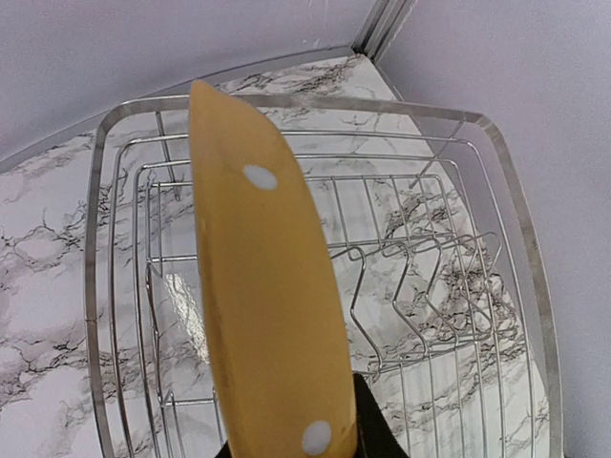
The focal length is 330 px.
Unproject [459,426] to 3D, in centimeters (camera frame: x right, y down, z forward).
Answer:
(16.6, 20.4, 26.6)

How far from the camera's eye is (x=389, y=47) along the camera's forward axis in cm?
39.7

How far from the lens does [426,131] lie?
369 millimetres

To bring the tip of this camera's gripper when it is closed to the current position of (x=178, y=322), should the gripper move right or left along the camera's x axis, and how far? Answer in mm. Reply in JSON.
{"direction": "left", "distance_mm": 98}

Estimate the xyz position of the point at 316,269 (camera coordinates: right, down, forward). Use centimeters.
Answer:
(0.4, 0.8, 6.3)

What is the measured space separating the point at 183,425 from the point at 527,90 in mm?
440

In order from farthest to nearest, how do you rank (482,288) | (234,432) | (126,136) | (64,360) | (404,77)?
(404,77) > (482,288) > (126,136) > (64,360) > (234,432)

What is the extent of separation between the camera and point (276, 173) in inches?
2.65

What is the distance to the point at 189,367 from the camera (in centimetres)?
23.8

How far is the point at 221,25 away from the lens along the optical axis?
0.931 ft

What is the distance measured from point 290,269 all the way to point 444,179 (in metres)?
0.34

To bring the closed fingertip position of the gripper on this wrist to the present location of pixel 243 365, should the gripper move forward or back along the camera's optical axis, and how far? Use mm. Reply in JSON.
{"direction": "back", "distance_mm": 47}

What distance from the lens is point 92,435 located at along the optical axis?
0.655 ft

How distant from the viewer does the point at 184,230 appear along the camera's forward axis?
272 millimetres

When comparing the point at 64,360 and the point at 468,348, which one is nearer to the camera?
the point at 64,360

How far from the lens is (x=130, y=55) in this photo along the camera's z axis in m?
0.26

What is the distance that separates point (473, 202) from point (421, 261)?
11.2 cm

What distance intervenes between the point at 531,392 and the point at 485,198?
24.4 centimetres

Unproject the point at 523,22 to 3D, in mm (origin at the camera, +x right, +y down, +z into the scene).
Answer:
(218, -197, 223)

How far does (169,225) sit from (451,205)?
292 millimetres

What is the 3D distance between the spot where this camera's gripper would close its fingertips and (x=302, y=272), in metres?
0.06

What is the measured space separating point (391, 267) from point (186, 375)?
0.21 meters

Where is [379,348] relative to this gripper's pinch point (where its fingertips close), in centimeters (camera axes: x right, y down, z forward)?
(7.2, 5.7, 18.3)

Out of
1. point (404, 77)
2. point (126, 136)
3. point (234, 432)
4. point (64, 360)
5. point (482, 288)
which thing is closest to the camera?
point (234, 432)

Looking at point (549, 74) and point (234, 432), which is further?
point (549, 74)

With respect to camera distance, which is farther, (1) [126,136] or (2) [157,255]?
(1) [126,136]

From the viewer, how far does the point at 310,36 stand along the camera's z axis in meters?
0.36
